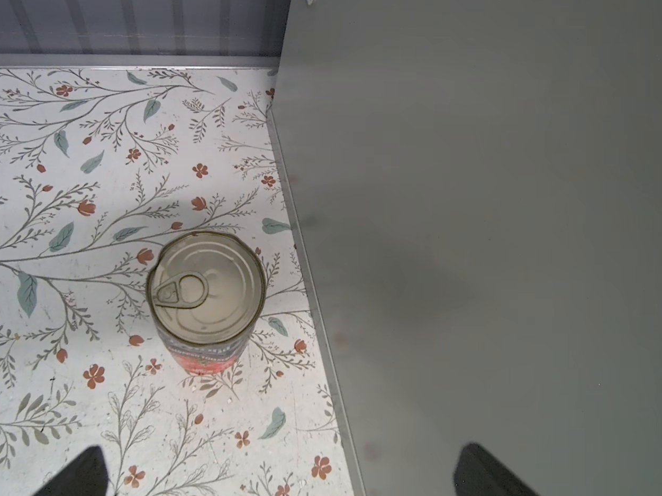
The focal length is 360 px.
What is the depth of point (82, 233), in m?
0.33
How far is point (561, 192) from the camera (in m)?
0.11
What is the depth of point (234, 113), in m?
0.42
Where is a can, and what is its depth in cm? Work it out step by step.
Position in the image: (205, 280)
Edge pixels: (149, 273), (254, 325)
Apparent span = sqrt((254 - 149)^2 + (325 - 273)^2) = 117 px
True span ≈ 7.2 cm
Distance from the camera = focal length * true span / apparent span = 360 * 7.2 / 117 = 22.2 cm
